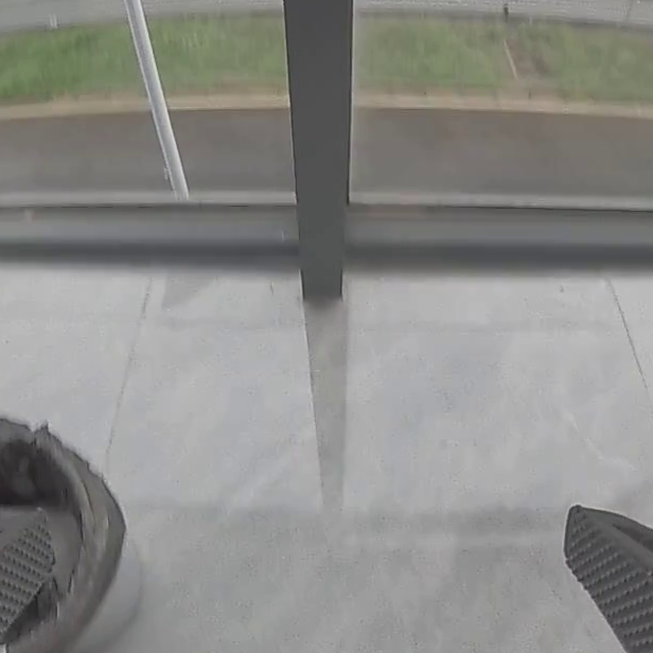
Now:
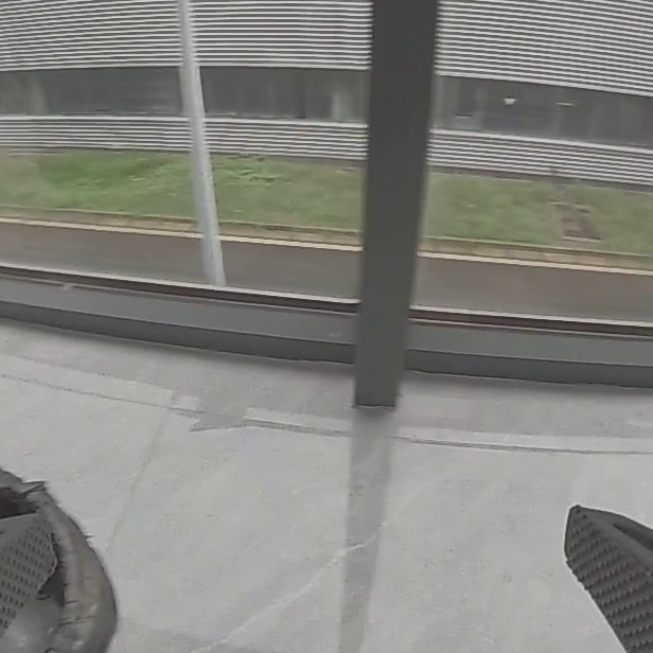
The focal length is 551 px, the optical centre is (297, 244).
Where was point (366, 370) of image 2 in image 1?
[310, 267]
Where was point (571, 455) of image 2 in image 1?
[502, 332]
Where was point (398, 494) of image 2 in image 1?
[349, 377]
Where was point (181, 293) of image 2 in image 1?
[135, 207]
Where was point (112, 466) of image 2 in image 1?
[99, 382]
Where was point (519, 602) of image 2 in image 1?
[457, 465]
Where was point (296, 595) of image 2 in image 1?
[269, 474]
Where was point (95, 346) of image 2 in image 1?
[64, 269]
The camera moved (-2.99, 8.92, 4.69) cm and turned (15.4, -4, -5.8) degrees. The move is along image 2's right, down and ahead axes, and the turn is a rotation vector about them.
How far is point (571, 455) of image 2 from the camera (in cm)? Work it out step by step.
In image 1: (502, 332)
Lens distortion: too large to triangulate
Depth by eye ≈ 68.4 cm
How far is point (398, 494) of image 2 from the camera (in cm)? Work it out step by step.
In image 1: (349, 377)
Lens distortion: too large to triangulate
Depth by eye ≈ 65.7 cm
